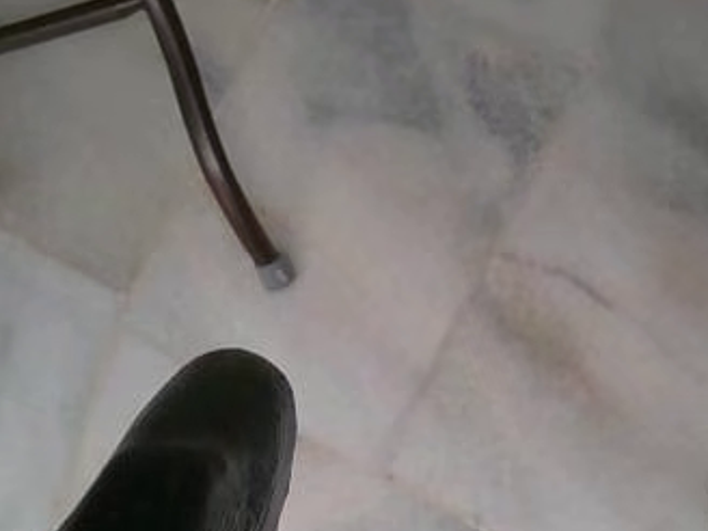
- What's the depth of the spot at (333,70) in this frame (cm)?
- 70.1 centimetres
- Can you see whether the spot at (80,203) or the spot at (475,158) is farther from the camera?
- The spot at (80,203)
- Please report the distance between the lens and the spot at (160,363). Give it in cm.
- 71.7 centimetres
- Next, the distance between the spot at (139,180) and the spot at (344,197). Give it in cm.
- 17.7 centimetres
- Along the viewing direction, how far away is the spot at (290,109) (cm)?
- 70.8 centimetres
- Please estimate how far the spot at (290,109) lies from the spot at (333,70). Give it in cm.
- 4.5 centimetres
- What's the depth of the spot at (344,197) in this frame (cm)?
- 68.2 centimetres
